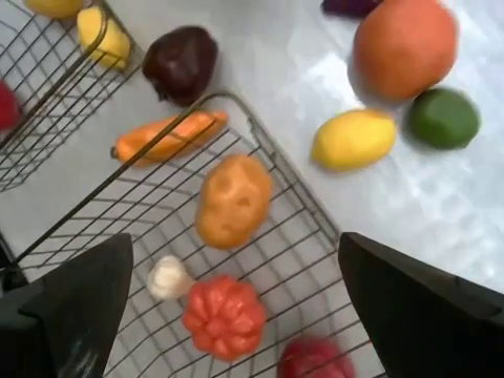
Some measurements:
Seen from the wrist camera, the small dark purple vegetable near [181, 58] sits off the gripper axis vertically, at 61 mm up.
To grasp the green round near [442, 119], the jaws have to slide right.
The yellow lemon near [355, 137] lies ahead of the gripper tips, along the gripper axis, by 183 mm.
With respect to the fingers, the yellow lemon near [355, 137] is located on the right.
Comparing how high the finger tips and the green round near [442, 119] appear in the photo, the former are lower.
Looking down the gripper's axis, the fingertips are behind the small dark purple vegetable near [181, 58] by 237 mm.
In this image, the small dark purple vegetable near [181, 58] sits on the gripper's left.
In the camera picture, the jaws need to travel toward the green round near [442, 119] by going up.
